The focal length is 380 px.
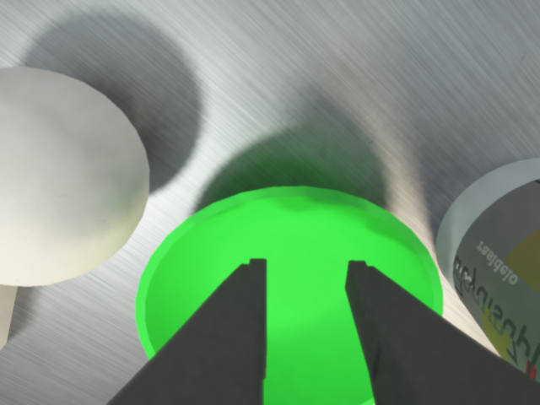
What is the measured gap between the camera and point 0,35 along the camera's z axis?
0.369 feet

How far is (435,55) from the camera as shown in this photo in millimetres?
116

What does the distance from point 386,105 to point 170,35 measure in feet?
0.232

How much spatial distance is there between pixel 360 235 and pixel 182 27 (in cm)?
8.8

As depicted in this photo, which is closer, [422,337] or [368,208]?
[422,337]

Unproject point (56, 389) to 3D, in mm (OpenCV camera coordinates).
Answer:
(-100, 88, 177)

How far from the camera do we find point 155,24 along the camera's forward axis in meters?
0.112

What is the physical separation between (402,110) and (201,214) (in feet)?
0.240

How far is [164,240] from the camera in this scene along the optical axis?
10.9cm

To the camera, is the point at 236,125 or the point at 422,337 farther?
the point at 236,125

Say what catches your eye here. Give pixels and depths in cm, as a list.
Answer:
- bowl (297, 282): 14.7 cm
- ball (64, 177): 8.0 cm

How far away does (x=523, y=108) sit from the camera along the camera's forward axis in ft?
0.404

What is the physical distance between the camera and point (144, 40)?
11.3cm

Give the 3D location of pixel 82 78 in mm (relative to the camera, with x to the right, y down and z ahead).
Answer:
(-59, -39, 118)

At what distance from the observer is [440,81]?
11.9cm

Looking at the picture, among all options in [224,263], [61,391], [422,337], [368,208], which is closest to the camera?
[422,337]

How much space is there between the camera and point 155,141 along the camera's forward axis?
12.7cm

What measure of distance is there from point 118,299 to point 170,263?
0.160 feet
